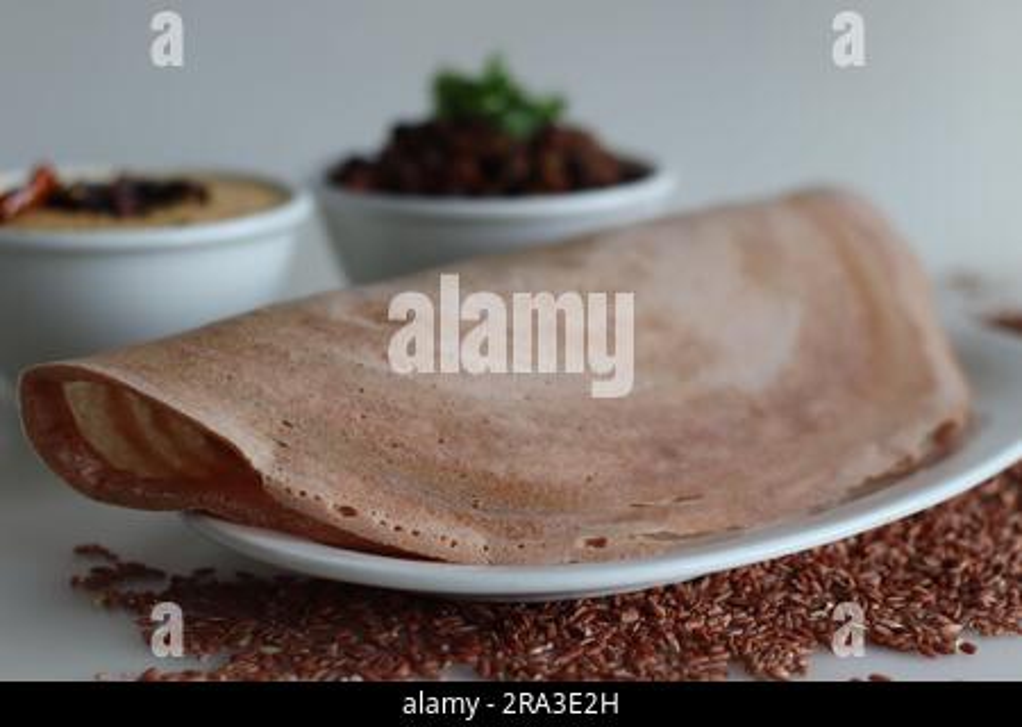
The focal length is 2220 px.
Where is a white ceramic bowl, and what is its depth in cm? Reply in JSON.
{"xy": [473, 223], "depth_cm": 67.5}
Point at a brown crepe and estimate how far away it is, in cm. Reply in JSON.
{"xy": [539, 457], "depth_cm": 52.8}
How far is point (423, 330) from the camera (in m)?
0.541
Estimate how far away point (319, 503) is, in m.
0.494
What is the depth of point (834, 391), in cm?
60.4
